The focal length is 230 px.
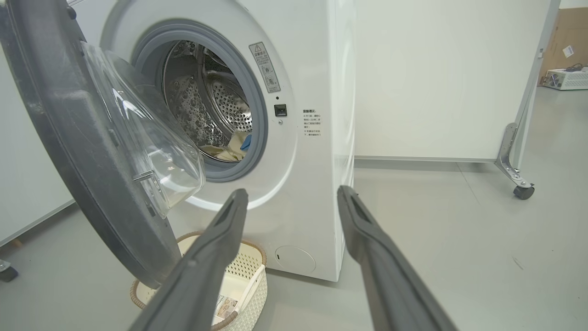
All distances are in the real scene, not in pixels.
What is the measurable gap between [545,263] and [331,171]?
70.7cm

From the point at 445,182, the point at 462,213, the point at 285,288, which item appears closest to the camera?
the point at 285,288

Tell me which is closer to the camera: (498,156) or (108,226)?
(108,226)

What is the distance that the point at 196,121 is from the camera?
0.815m

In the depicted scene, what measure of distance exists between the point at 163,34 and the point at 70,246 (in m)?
0.998

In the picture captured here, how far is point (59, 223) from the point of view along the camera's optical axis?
106.1 cm

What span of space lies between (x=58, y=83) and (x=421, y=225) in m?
0.922

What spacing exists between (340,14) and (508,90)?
87.0 centimetres

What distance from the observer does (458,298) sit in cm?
56.1

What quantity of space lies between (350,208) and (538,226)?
3.326 feet

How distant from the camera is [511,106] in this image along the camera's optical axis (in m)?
0.847

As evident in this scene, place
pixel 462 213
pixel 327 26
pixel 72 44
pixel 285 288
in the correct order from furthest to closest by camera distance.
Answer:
pixel 462 213 → pixel 285 288 → pixel 327 26 → pixel 72 44

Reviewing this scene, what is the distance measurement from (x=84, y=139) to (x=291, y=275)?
0.605 m

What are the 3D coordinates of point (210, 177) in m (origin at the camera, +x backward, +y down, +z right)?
(-0.567, -0.015, -0.210)

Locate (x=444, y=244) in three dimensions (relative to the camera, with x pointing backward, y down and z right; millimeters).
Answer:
(-712, 193, 478)

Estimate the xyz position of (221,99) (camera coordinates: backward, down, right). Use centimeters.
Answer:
(-85.4, -32.0, -27.4)

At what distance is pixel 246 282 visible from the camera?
65.1 centimetres

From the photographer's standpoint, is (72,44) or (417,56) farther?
(417,56)

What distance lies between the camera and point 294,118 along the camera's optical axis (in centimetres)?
41.5

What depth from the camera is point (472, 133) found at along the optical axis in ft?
3.067

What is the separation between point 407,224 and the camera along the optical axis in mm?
805

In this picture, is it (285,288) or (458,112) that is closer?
(285,288)

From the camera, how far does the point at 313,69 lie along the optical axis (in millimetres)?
349
